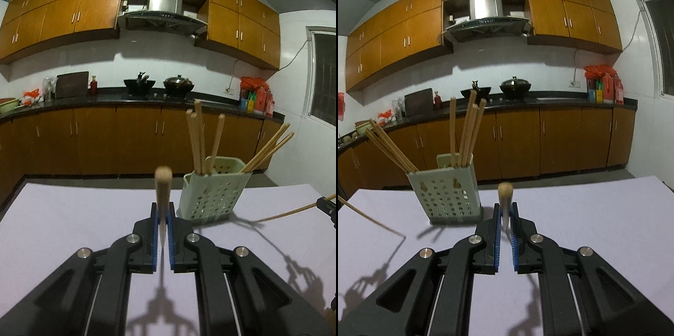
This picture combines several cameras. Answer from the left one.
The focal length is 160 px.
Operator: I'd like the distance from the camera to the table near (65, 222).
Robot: About 0.295 meters
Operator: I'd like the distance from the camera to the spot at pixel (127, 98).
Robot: About 1.316 meters
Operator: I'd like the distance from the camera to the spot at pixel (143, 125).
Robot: About 1.344 meters
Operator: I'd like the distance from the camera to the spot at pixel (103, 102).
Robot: About 1.165 meters
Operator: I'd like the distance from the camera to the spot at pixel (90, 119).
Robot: About 1.203 meters
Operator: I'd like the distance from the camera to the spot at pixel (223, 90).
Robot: About 1.875 meters
